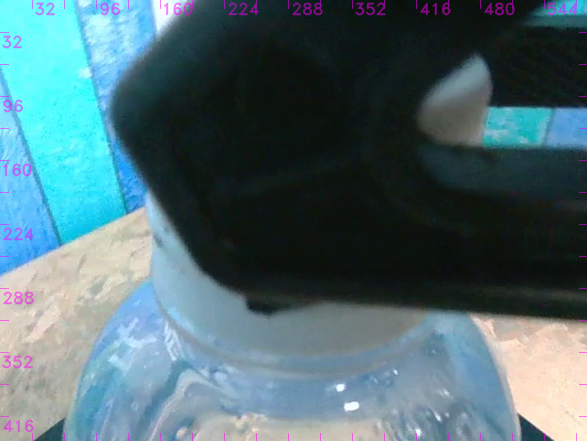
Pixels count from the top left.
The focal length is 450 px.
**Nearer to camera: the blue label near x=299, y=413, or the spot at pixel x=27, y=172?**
blue label near x=299, y=413

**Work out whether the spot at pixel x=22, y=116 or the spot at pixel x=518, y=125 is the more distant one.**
spot at pixel x=518, y=125

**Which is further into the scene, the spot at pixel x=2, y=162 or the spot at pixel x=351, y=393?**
spot at pixel x=2, y=162

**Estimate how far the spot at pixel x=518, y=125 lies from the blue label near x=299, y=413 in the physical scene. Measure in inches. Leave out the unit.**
25.2

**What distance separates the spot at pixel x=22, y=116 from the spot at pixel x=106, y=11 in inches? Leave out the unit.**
5.9

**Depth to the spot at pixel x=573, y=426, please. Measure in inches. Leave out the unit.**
13.3

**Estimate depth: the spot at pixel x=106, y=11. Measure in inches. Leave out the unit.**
20.0

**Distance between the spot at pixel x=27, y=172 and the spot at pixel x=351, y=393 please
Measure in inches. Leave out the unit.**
20.8

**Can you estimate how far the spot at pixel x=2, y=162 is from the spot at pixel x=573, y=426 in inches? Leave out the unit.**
22.6

